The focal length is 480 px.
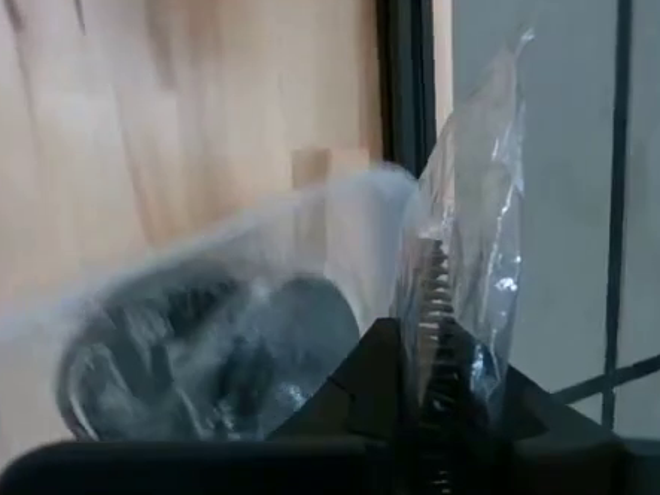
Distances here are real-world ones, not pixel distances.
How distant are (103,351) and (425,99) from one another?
0.181 m

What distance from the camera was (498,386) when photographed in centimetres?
6.8

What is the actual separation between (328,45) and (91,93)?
0.103 meters

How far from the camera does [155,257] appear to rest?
209 mm

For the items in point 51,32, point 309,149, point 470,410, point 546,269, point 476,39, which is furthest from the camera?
point 546,269

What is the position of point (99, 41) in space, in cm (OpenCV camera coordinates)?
(-8.7, -7.8, 19.2)

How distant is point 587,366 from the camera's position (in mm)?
1727

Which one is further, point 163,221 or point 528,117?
point 528,117

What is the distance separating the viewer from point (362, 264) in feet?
0.821

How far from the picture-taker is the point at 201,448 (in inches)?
1.42

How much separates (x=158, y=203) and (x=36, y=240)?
0.046 m

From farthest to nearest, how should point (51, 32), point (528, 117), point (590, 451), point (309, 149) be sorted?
1. point (528, 117)
2. point (309, 149)
3. point (51, 32)
4. point (590, 451)

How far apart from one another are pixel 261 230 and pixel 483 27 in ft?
4.372

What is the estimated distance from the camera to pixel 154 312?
20.3 centimetres

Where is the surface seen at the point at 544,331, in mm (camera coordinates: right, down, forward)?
(738, 289, 1598)

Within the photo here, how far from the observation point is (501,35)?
1351 millimetres

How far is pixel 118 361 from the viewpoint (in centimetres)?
19.7

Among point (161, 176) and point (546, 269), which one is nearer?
point (161, 176)

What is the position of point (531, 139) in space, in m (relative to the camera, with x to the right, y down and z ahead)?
(0.622, -0.333, 1.451)

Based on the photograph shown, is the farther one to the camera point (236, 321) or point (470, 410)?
point (236, 321)

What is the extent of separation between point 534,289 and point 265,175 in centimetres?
151.2

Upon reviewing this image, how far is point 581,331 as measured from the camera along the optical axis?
1.684m
